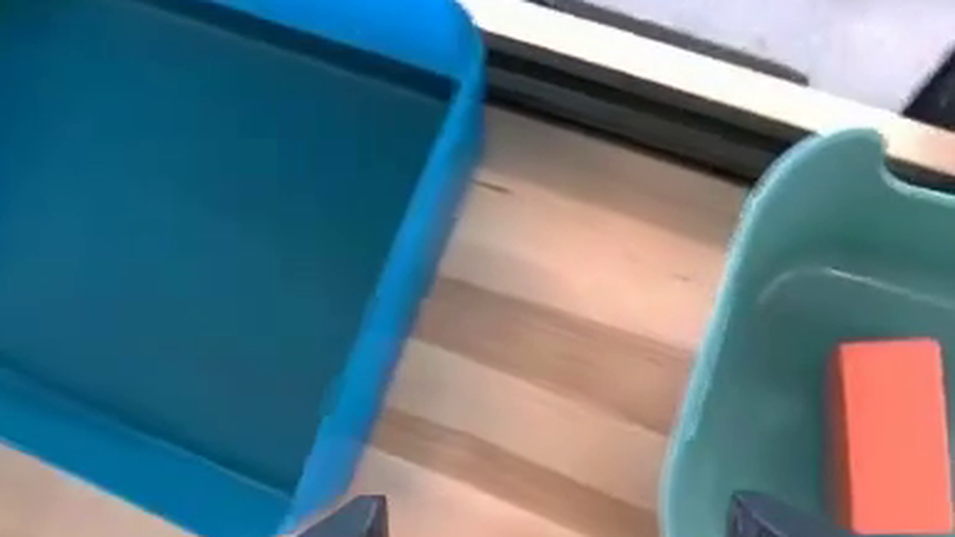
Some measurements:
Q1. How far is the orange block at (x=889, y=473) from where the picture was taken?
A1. In this image, the depth of the orange block at (x=889, y=473) is roughly 252 millimeters.

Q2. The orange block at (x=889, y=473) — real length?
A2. Taking its longest dimension, the orange block at (x=889, y=473) measures about 60 millimeters.

